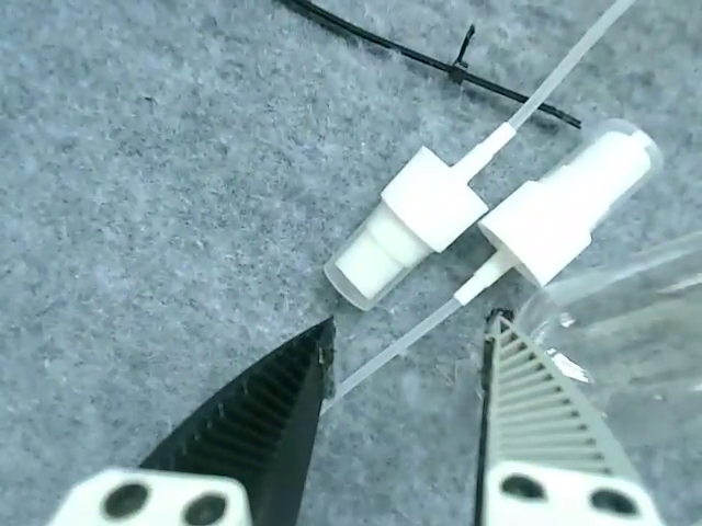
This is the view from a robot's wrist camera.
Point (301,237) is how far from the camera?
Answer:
Around 5.7 in
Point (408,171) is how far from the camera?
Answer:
Around 4.9 in
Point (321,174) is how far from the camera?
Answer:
Around 5.5 in
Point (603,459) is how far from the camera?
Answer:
Around 3.2 in
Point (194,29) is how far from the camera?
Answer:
Around 5.4 in
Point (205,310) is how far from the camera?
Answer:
Around 5.9 in
